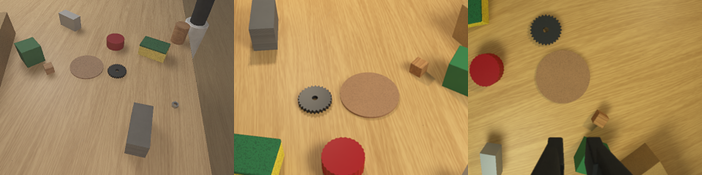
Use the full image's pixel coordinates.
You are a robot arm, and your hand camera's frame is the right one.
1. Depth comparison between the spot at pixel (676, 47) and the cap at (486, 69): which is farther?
The spot at pixel (676, 47).
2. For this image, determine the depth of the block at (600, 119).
0.348 metres.
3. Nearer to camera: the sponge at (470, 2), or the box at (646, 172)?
The sponge.
